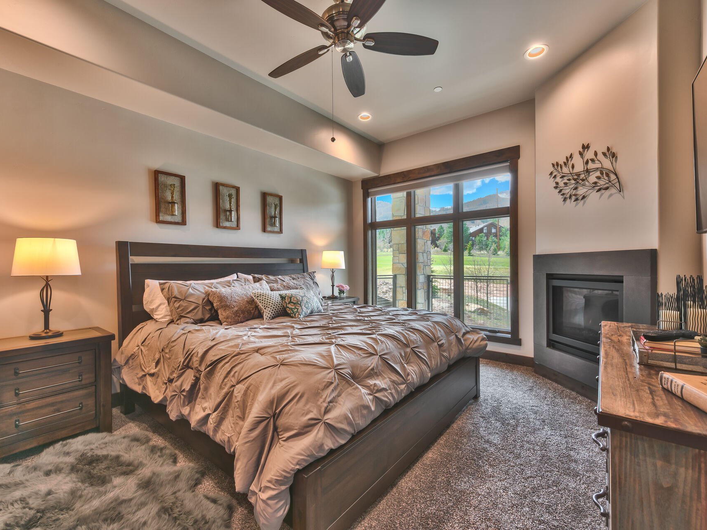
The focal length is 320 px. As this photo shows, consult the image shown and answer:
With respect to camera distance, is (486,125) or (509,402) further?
(486,125)

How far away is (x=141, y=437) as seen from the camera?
212 cm

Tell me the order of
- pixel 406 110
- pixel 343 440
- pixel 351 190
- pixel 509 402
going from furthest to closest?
pixel 351 190 → pixel 406 110 → pixel 509 402 → pixel 343 440

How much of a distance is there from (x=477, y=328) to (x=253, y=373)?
11.3 feet

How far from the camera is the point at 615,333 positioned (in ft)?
5.45

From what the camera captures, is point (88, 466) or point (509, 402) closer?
point (88, 466)

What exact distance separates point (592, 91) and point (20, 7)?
410 centimetres

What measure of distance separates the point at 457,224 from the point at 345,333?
288cm

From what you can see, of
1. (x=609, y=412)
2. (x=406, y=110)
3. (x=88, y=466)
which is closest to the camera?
(x=609, y=412)

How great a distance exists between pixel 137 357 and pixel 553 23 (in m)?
4.08

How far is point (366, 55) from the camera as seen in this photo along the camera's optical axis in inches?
108

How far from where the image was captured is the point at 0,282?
217 cm

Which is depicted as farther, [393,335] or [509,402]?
[509,402]

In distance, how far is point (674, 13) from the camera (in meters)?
2.23

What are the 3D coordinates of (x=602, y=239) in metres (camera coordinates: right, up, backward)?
(2.12, 0.22, -2.72)

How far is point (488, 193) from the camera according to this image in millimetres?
4069

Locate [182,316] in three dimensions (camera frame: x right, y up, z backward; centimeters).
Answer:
(-140, -42, -255)

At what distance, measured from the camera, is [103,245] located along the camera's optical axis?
2622 millimetres

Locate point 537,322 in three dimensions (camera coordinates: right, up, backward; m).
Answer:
(1.97, -0.61, -3.40)

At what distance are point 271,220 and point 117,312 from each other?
6.17ft

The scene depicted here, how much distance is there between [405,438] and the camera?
5.89ft

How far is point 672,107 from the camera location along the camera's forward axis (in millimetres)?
2267

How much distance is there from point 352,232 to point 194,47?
3.27 metres
